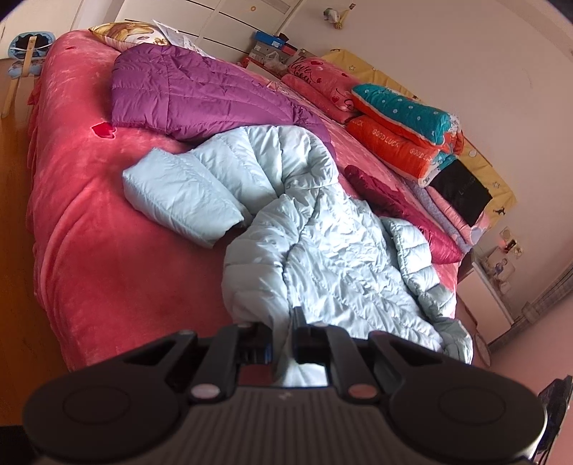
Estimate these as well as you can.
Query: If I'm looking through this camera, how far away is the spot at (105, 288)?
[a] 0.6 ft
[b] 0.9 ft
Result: a
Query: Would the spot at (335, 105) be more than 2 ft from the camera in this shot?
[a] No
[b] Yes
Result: b
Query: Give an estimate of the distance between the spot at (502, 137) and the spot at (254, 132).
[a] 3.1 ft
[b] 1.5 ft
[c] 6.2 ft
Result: c
